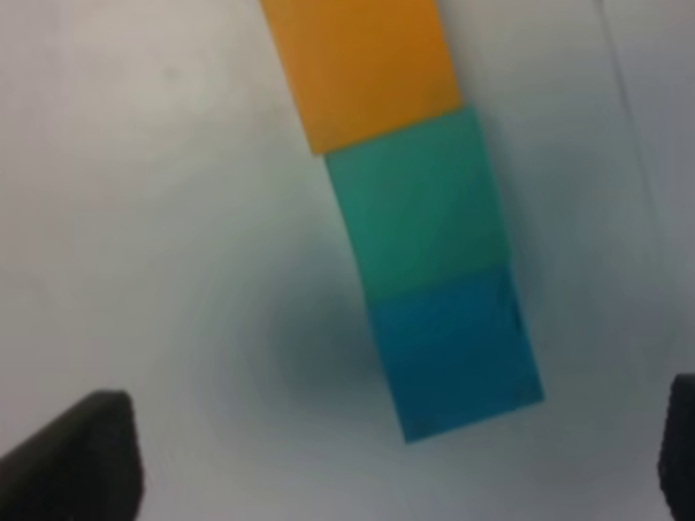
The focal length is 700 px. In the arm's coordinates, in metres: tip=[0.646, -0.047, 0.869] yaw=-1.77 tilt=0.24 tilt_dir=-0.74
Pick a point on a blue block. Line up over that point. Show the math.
Blue block: pixel (479, 354)
Going straight down, the gripper lands at: (330, 289)
Gap right in the picture: about 0.045 m
Gap up in the picture: about -0.020 m
Picture right, in the arm's axes = (cos(yaw), sin(yaw)) = (cos(-1.77), sin(-1.77)) = (-0.198, -0.980)
Picture up, in the arm's axes = (-sin(yaw), cos(yaw)) = (0.980, -0.198)
Move = gap right * picture right + gap up * picture up = 0.045 * (-0.198, -0.980) + (-0.020) * (0.980, -0.198) = (-0.029, -0.040) m
Goal = tip + move = (0.646, -0.047) + (-0.029, -0.040) = (0.617, -0.087) m
Distance to move = sqrt((-0.029)^2 + (-0.040)^2) = 0.049 m
Lined up before the move (within 0.02 m)? 0.049 >= 0.02, so no
